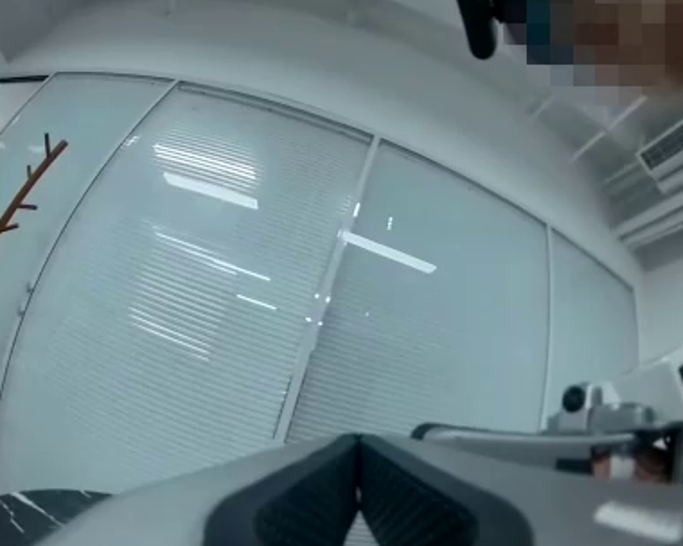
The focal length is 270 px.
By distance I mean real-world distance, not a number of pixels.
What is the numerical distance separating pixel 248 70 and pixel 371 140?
83.8cm

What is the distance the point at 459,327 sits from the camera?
1.10m

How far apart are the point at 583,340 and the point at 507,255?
28.67 inches

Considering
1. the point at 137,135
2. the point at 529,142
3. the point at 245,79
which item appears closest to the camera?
the point at 137,135

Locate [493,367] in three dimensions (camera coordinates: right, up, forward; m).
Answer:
(0.682, -0.410, 1.071)

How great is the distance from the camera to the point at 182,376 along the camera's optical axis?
809 mm

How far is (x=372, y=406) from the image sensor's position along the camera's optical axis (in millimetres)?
919

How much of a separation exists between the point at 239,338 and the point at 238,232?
1.365 feet

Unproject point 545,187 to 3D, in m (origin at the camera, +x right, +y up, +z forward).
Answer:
(1.372, 0.611, 1.573)

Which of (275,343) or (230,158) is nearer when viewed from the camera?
(275,343)

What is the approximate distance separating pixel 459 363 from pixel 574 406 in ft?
3.35

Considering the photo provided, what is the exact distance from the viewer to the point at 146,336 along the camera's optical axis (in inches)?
32.36

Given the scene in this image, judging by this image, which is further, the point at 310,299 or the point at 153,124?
the point at 153,124

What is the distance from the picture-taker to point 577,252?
1467mm

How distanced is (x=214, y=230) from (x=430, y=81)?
1.74 metres

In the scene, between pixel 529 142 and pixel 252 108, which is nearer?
pixel 252 108

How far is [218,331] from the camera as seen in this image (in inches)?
35.15

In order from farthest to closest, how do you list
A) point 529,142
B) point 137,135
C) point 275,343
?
1. point 529,142
2. point 137,135
3. point 275,343

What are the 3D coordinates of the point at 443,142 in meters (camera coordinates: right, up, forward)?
(0.576, 0.757, 1.453)

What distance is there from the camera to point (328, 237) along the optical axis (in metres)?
1.11

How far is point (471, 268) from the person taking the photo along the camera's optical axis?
1218mm

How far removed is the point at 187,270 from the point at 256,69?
4.132 feet

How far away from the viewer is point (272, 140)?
1.23 meters
